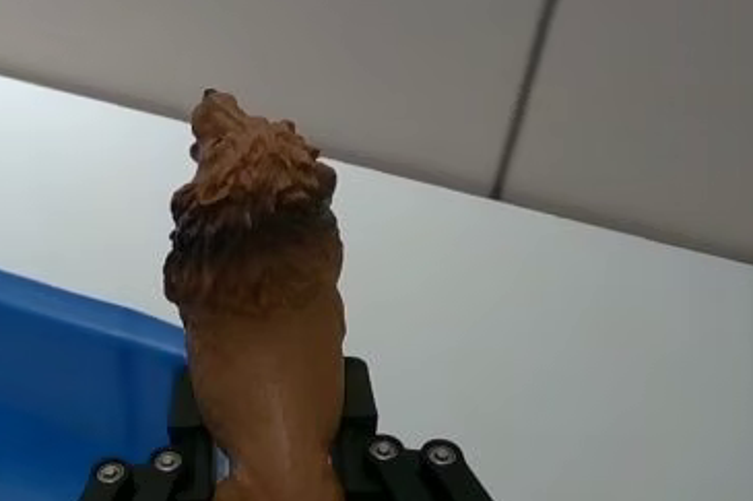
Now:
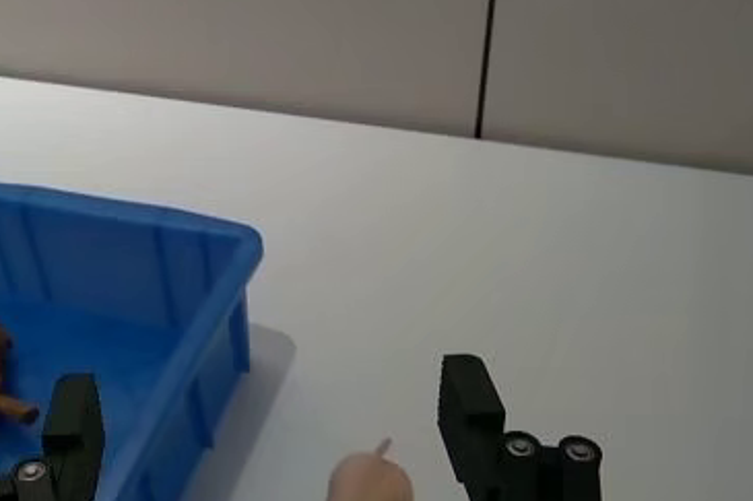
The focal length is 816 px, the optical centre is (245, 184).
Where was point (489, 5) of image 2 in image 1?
[537, 51]
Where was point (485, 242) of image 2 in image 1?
[511, 346]
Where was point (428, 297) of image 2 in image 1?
[444, 421]
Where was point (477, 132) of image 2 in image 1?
[497, 191]
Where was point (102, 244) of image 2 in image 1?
[50, 346]
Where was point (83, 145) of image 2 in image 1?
[33, 163]
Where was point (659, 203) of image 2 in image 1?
[708, 308]
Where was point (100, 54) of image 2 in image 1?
[60, 46]
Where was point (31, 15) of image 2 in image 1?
out of view
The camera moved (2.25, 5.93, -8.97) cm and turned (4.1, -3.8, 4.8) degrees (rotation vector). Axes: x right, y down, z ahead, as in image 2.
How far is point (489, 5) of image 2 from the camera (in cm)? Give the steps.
Match in image 1: (537, 51)
Lens distortion: small
Without the rotation = (537, 51) rotated by (-4.1, 3.8, -4.8) degrees = (586, 81)
Disparity in x = 586 − 489 = 97 px
Pixels from centre = 586 − 245 = 341 px
Depth = (focal length × move right − pixels from centre × move ahead) ÷ disparity = (816 × 2.25 − 341 × (-8.97)) ÷ 97 = (1836 − (-3058.77)) ÷ 97 = 4894.77 ÷ 97 = 50.5 cm
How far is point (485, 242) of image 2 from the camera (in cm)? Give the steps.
Match in image 1: (511, 346)
Lens distortion: small
Without the rotation = (511, 346) rotated by (-4.1, 3.8, -4.8) degrees = (593, 386)
Disparity in y = 386 − 242 = 144 px
Pixels from centre = 386 − 184 = 202 px
Depth = (focal length × move down − pixels from centre × move ahead) ÷ disparity = (816 × 5.93 − 202 × (-8.97)) ÷ 144 = (4838.88 − (-1811.94)) ÷ 144 = 6650.82 ÷ 144 = 46.2 cm
